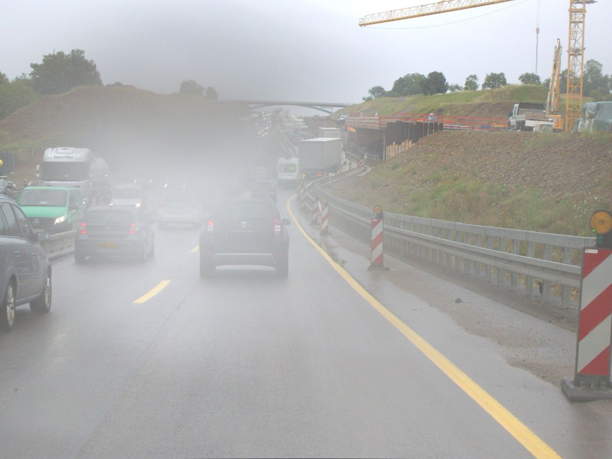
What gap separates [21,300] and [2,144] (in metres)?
1.70

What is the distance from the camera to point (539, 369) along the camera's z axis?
34.7 ft

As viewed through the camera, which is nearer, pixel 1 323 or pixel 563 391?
pixel 563 391

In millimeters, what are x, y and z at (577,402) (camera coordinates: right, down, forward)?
(2167, 1376, 10506)

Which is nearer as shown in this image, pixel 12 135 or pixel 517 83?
pixel 517 83

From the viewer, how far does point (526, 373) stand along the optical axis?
10.6 meters

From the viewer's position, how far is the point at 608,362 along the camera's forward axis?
413 inches

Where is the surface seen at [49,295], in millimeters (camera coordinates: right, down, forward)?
(-3380, 857, 17246)

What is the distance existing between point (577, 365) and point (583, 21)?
8.92ft

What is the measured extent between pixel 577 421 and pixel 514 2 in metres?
3.36

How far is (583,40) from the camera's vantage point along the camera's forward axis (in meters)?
10.4

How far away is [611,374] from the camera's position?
10.5 meters

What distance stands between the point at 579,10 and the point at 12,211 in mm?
6555

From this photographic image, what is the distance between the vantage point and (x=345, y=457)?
7.97 m

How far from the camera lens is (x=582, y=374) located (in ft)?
34.5

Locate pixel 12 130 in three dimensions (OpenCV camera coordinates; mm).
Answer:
(-3163, -1056, 14059)

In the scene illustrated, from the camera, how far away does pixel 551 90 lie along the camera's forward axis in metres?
10.6

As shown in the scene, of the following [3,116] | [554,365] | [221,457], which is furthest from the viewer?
[3,116]

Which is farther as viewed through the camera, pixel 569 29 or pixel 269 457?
pixel 569 29

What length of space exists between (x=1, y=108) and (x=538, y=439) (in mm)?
7648

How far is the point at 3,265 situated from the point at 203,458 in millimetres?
6975

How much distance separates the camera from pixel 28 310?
1414cm

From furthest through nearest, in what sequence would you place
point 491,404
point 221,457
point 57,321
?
point 57,321
point 491,404
point 221,457
